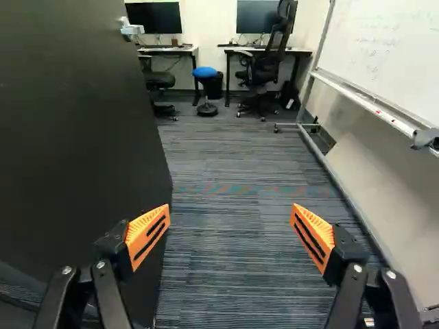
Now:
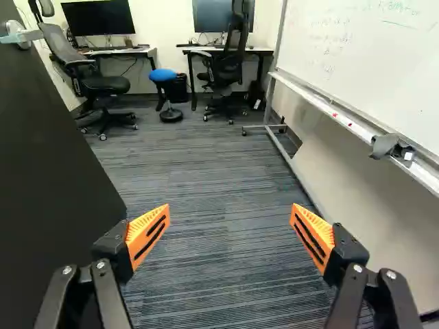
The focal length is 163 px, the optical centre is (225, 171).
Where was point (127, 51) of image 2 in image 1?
[174, 50]
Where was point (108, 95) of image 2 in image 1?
[157, 88]
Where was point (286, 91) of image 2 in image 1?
[323, 91]
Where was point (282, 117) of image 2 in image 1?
[315, 117]
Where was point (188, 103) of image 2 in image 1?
[222, 100]
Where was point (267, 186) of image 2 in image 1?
[299, 179]
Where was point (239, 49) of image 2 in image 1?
[279, 49]
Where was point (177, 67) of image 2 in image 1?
[216, 66]
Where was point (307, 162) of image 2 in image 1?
[341, 159]
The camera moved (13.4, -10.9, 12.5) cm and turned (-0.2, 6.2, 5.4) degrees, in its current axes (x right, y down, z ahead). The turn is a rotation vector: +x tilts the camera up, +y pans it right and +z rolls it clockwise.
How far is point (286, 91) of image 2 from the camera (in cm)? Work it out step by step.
In image 1: (323, 91)
Lens distortion: small
Without the rotation = (323, 91) rotated by (0.2, -6.2, -5.4) degrees = (293, 87)
Parallax in x = 293 - 286 = 7 px, too small to triangulate
Depth by eye ≈ 197.5 cm
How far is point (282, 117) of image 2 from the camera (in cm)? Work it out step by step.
In image 1: (315, 117)
Lens distortion: small
Without the rotation = (315, 117) rotated by (0.2, -6.2, -5.4) degrees = (288, 112)
Parallax in x = 288 - 282 = 6 px, too small to triangulate
Depth by eye ≈ 211.2 cm
